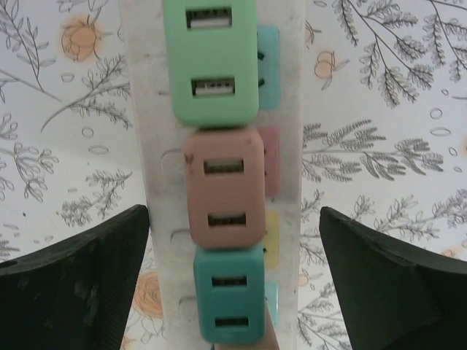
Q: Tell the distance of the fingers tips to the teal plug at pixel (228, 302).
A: 5.3 centimeters in a straight line.
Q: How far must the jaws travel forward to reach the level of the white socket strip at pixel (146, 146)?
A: The white socket strip at pixel (146, 146) is 1.1 centimeters ahead.
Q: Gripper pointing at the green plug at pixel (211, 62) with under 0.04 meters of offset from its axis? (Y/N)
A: N.
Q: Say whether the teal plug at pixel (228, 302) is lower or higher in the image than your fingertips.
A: In the image, the teal plug at pixel (228, 302) appears lower than the fingertips.
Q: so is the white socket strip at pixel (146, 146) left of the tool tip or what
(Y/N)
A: Y.
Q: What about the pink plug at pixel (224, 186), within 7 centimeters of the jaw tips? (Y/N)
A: Y.
